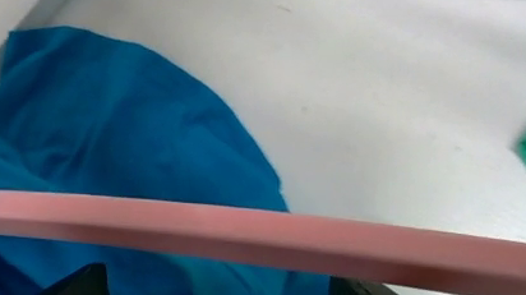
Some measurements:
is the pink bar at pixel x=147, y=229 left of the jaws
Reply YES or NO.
YES.
